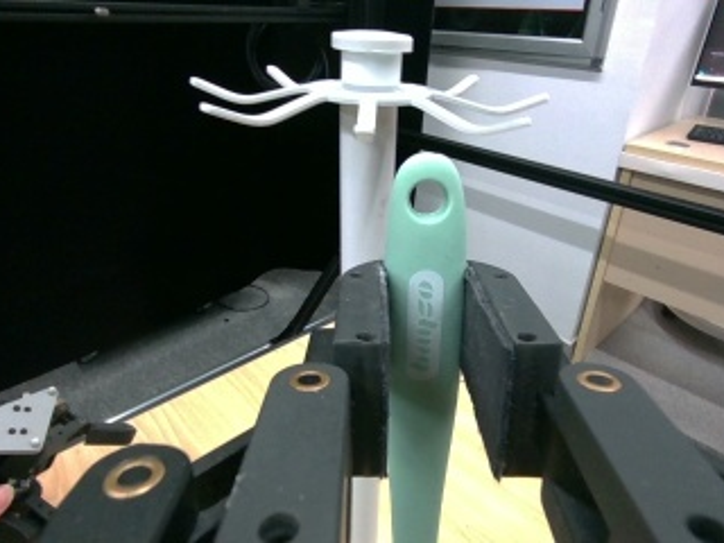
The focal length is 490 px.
Q1. Let me know the depth of the green spatula at pixel (424, 329). I need it in meters.
A1. approx. 0.11 m

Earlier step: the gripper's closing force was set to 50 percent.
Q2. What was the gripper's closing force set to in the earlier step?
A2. 50 percent

Q3. Estimate how far the green spatula at pixel (424, 329) lies from the surface at (250, 39) in the physical scene. I need it in meters.
A3. approx. 1.53 m

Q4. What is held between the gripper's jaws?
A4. A mint green handle

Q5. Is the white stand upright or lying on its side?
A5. The white stand is upright.

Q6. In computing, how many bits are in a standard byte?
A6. Eight

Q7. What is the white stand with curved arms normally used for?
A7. Hanging things on its hooks

